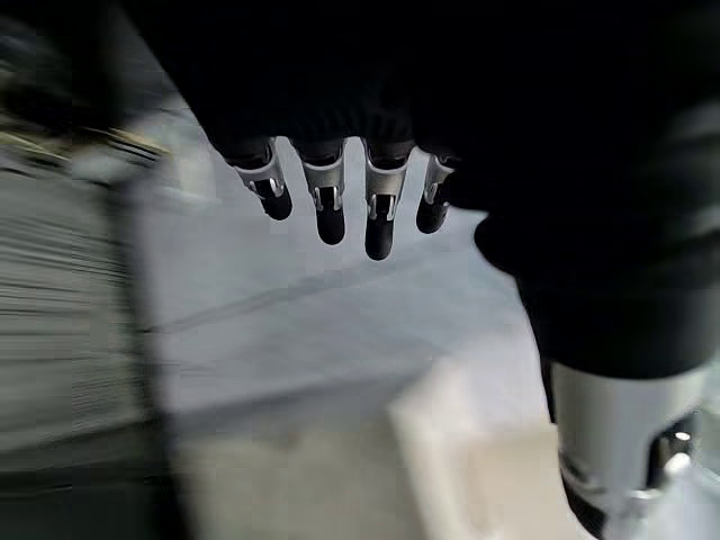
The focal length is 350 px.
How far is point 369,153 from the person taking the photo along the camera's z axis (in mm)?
132

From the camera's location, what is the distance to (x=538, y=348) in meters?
0.085

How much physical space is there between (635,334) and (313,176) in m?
0.124

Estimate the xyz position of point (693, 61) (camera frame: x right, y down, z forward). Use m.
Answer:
(0.039, -0.027, 0.042)

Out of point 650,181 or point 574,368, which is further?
point 574,368

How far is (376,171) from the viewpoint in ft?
0.469

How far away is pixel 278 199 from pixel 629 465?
15.5 centimetres

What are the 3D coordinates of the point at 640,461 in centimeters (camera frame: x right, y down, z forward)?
(6.2, 3.9, 8.0)

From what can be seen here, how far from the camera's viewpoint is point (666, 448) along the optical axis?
0.076 m

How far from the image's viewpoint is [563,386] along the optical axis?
8.2cm

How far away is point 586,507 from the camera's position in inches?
3.90

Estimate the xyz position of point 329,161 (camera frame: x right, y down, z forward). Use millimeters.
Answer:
(-15, -49, 135)

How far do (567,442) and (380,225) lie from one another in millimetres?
116

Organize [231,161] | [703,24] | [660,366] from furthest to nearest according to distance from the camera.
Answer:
[231,161] > [660,366] > [703,24]

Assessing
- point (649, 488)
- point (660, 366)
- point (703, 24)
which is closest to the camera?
point (703, 24)

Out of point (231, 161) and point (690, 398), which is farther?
point (231, 161)

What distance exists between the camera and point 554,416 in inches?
3.87

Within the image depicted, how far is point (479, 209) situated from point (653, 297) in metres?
0.033

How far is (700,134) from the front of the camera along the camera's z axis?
4.7cm

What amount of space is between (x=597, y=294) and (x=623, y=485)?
0.058 meters

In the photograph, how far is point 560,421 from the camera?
0.298 ft

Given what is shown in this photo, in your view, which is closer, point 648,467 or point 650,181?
point 650,181
